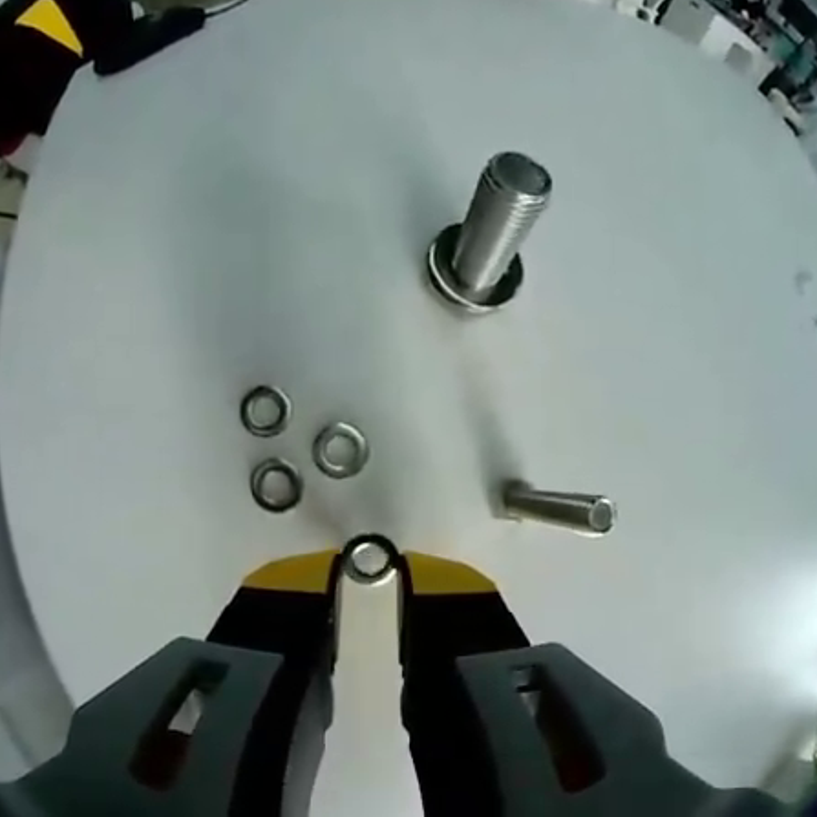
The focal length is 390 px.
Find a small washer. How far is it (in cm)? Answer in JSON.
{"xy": [337, 465], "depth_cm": 13.5}
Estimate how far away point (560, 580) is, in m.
0.123
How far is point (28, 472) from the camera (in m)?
0.138
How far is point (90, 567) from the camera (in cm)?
12.9
